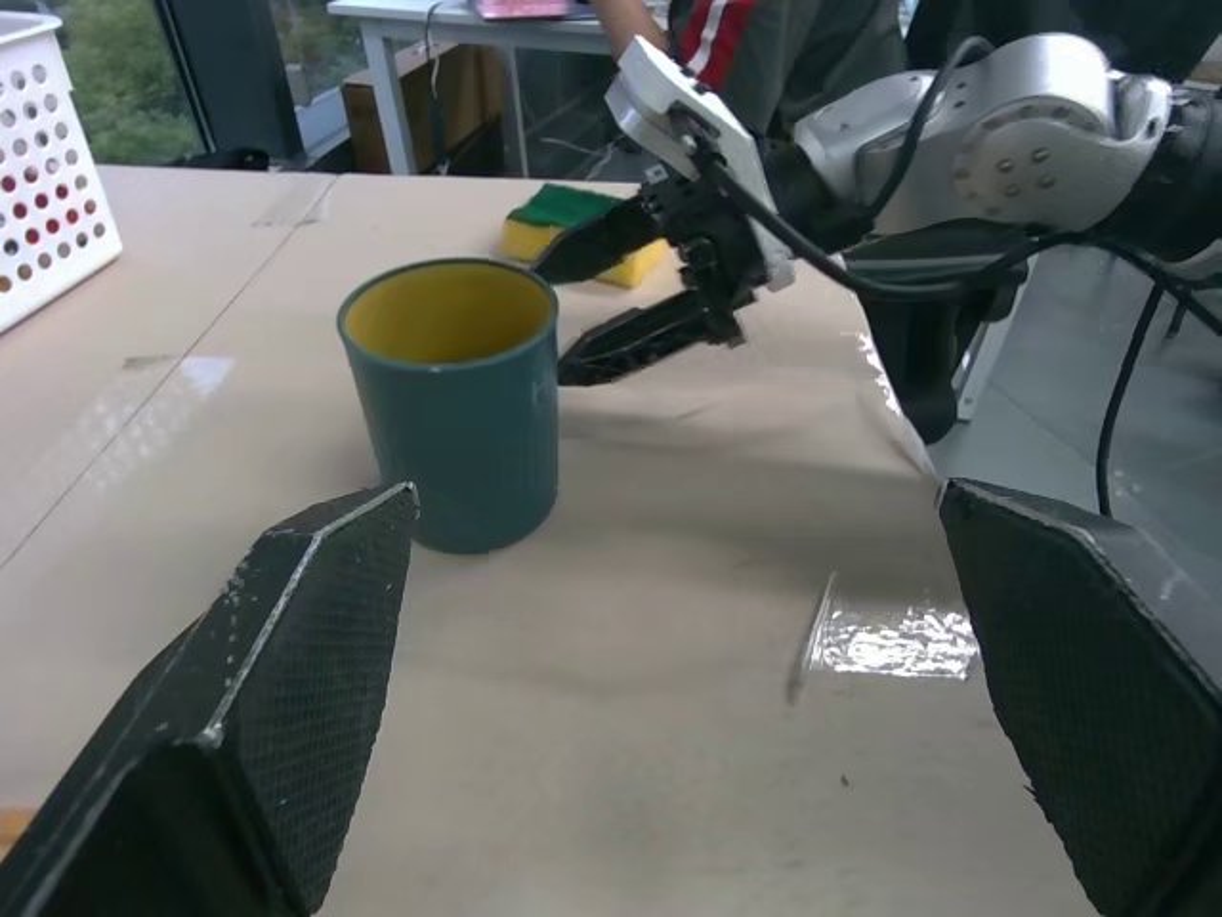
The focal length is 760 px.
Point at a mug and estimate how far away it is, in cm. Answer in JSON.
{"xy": [461, 402], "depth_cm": 25.9}
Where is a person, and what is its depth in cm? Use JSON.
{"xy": [764, 41], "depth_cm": 81.2}
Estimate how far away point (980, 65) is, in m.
0.278
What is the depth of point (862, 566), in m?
0.300
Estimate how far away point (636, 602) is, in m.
0.284
